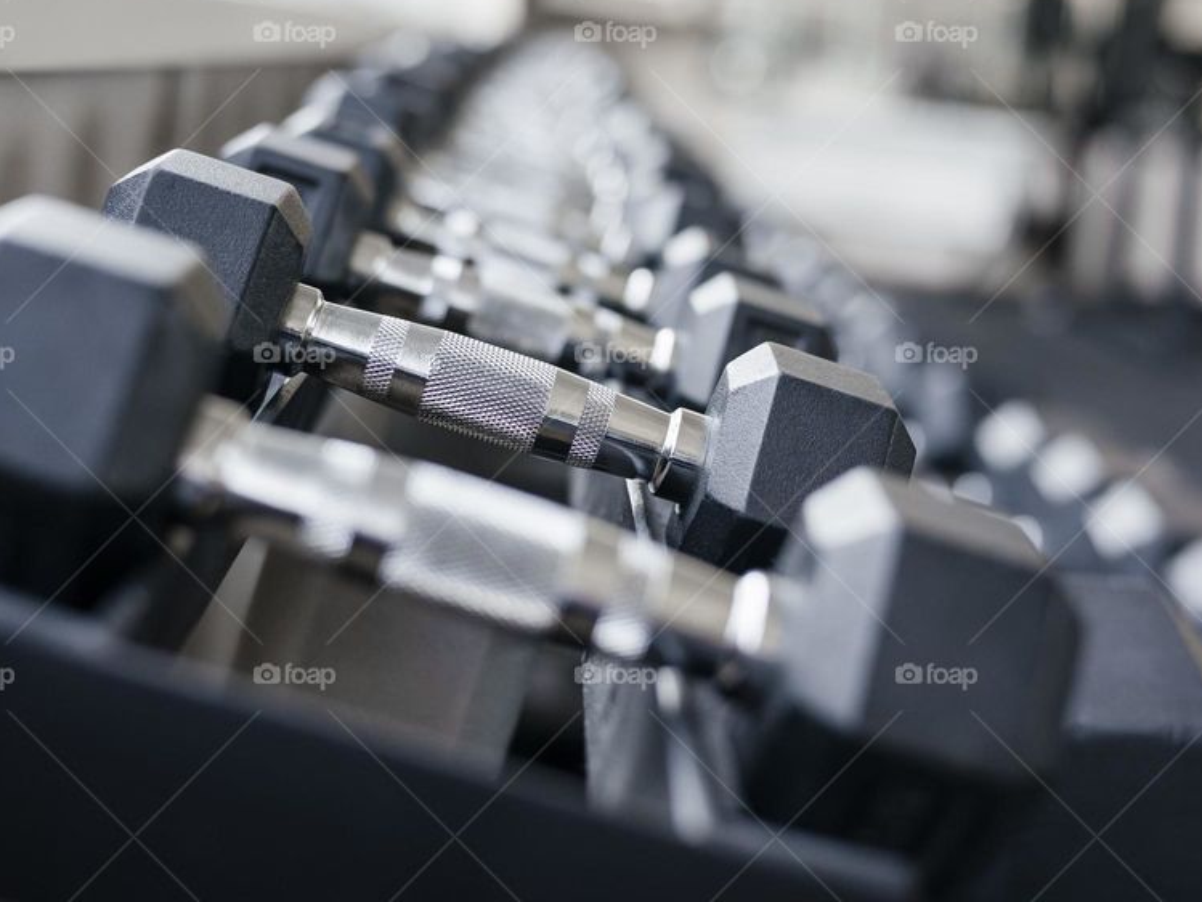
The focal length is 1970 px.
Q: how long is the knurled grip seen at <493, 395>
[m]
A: 0.128 m.
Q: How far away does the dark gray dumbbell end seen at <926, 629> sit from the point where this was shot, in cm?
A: 39.6 cm.
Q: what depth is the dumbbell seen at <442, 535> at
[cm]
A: 41.6 cm.
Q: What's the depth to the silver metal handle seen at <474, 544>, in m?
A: 0.417 m.
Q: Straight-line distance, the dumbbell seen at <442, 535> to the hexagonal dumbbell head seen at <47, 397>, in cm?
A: 8.6 cm.
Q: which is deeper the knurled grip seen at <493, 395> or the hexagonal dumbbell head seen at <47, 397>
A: The knurled grip.
